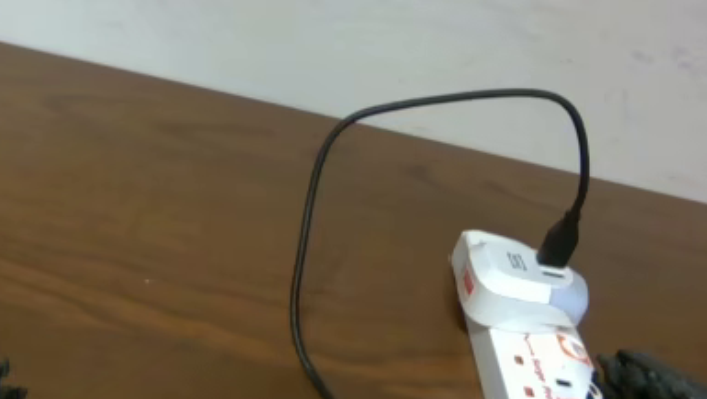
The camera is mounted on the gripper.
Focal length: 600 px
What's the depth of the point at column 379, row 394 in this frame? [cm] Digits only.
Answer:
32.2
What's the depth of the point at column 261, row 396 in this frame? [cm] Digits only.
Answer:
30.0
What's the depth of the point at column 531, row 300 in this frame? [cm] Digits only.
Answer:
34.8
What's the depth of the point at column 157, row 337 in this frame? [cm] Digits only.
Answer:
31.4
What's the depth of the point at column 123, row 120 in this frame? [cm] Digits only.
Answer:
51.0
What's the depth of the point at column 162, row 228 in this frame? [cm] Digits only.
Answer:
39.5
